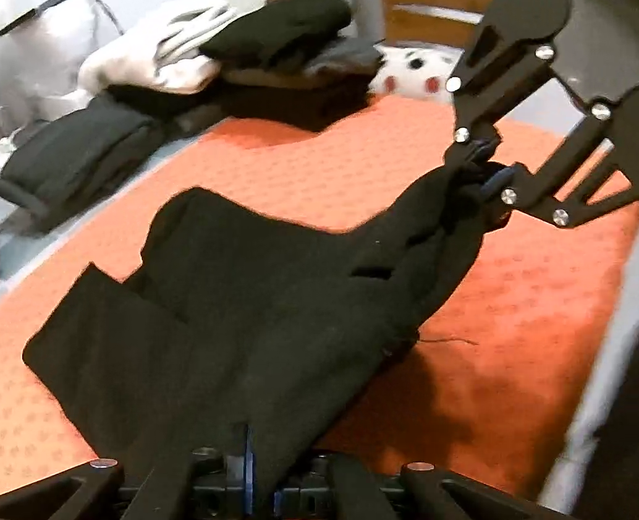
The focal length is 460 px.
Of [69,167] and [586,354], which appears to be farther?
[69,167]

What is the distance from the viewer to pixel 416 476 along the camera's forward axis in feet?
0.30

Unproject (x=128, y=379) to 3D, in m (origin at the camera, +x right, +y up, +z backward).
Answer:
(-0.147, -0.091, -0.329)

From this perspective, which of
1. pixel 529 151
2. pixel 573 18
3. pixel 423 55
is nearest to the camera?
pixel 573 18

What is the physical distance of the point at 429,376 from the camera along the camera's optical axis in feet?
1.06

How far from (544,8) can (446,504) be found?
21.7cm

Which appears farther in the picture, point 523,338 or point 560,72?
point 523,338

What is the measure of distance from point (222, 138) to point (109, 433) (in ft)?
1.59

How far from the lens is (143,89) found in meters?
0.66

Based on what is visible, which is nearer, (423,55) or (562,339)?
(562,339)

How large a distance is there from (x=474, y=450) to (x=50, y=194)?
57.3 centimetres

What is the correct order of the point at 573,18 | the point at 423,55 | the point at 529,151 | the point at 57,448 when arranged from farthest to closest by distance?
the point at 423,55
the point at 529,151
the point at 57,448
the point at 573,18

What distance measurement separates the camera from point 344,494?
0.09 m

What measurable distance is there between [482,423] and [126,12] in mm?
1430

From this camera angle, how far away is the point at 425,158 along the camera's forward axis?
0.55 meters

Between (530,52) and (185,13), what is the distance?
2.128 ft

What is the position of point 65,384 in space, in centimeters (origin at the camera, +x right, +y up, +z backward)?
(-21.2, -10.1, -33.7)

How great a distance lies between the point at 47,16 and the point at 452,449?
96.0 centimetres

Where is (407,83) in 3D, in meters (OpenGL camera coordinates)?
(0.223, 0.435, -1.074)

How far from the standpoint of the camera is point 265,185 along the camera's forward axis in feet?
1.81

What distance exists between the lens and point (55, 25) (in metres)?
0.72

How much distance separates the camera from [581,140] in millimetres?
177

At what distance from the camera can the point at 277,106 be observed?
65.3cm
